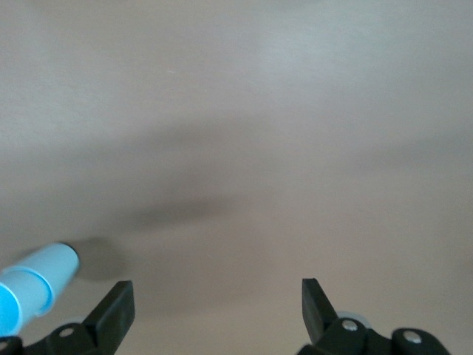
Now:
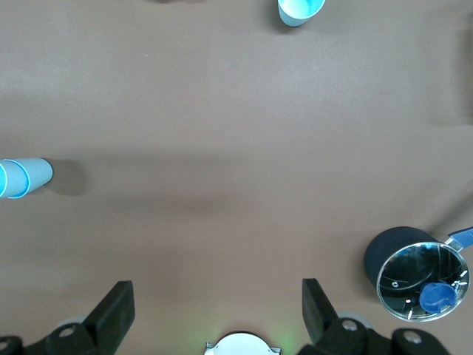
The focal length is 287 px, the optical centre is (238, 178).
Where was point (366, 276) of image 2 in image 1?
out of view
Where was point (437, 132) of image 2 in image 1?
out of view
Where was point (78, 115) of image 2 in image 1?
[93, 177]
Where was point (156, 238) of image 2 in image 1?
[231, 309]
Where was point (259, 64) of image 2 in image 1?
[339, 48]
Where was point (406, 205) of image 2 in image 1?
out of view
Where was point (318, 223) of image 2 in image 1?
[449, 249]
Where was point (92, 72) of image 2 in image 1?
[99, 114]
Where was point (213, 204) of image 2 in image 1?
[301, 253]
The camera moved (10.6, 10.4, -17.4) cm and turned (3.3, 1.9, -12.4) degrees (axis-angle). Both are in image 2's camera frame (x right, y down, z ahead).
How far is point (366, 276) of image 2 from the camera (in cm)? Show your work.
Same point in image 1: out of view, so can't triangulate
Depth: about 63.6 cm
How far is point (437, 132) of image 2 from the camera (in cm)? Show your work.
Same point in image 1: out of view, so can't triangulate
Depth: about 55.6 cm
